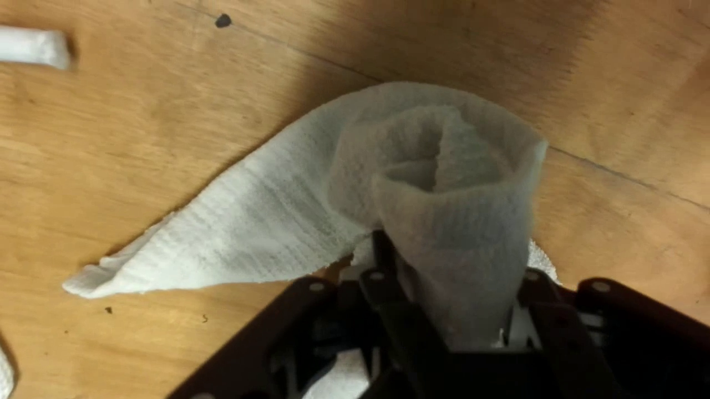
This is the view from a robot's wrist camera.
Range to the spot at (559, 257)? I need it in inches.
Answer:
around 9.6 inches
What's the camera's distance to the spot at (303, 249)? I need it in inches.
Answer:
around 8.0 inches
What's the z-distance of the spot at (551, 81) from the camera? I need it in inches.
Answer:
around 7.6 inches
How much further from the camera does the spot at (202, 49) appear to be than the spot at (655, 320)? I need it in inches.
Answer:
around 2.6 inches
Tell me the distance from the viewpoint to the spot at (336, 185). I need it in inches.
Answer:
around 7.1 inches
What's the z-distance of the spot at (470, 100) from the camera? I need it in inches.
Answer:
around 6.7 inches
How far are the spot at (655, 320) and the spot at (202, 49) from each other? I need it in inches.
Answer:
around 7.1 inches
